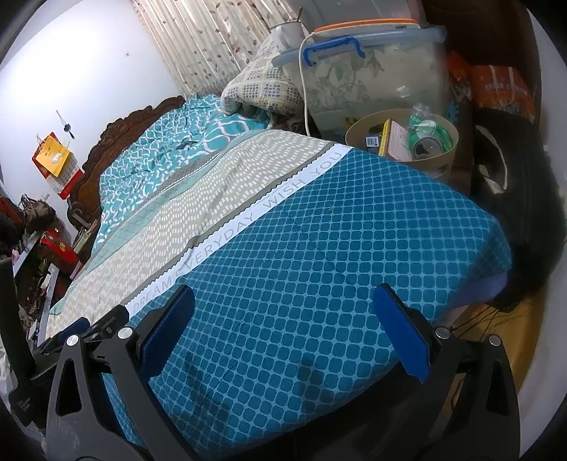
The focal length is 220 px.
Q1. what depth is the spot at pixel 304,370 at
(Unit: mm) Roughly is fine. Digits only.
A1. 144

Q2. whats closer to the camera the spot at pixel 234,110 or the spot at pixel 355,206
A2. spot at pixel 355,206

Q3. Next, the distance between the spot at pixel 355,206 and the spot at pixel 175,241. (Unit: mm) Roughly is fine. Digits only.
A3. 308

Q4. The spot at pixel 329,294 or the spot at pixel 171,126, which one's closer?
A4. spot at pixel 329,294

Q5. Estimate the distance that separates the spot at pixel 234,110 and the spot at pixel 232,221. (Unit: mm) Roughly is fine. Digits only.
A5. 707

